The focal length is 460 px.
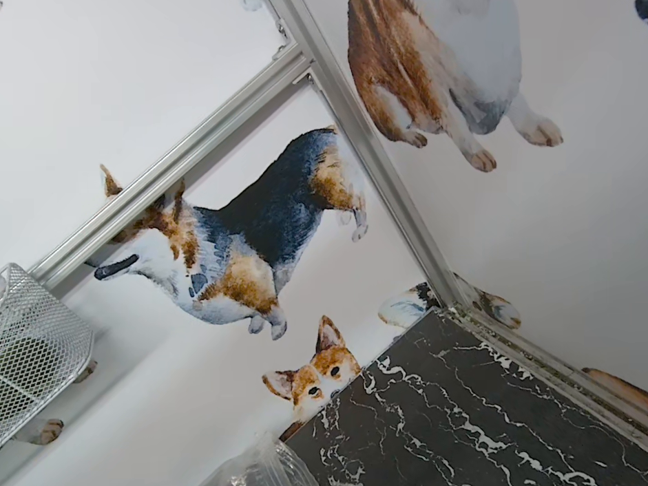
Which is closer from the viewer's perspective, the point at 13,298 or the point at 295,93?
the point at 13,298

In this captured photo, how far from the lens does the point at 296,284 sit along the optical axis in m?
0.707

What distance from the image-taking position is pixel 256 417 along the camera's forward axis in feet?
2.404

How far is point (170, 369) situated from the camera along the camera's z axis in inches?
26.47

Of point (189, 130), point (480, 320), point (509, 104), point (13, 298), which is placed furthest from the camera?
point (480, 320)

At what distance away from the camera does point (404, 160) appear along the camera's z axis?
0.625 metres

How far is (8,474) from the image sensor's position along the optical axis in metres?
0.626

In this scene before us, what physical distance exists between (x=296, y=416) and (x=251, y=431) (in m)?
0.078

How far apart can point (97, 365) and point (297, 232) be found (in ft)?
1.098

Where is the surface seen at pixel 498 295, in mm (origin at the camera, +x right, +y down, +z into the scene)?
(243, 72, 641)

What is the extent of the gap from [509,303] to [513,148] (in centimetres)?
26.6

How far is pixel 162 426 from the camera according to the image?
687 millimetres

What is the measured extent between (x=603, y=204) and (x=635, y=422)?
0.259 m

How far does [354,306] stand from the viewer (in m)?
0.747

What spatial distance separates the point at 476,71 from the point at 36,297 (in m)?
0.523

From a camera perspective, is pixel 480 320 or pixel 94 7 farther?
pixel 480 320

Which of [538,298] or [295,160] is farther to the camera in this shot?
[295,160]

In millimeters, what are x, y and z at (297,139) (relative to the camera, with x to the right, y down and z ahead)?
(-37, -128, 660)

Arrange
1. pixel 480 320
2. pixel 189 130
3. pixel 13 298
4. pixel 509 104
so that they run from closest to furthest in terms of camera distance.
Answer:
pixel 509 104
pixel 13 298
pixel 189 130
pixel 480 320

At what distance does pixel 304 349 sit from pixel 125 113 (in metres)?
0.401

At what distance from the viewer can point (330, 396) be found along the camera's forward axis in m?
0.769

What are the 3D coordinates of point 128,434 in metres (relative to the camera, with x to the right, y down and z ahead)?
(-0.297, 0.272, 0.670)

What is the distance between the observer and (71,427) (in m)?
0.641
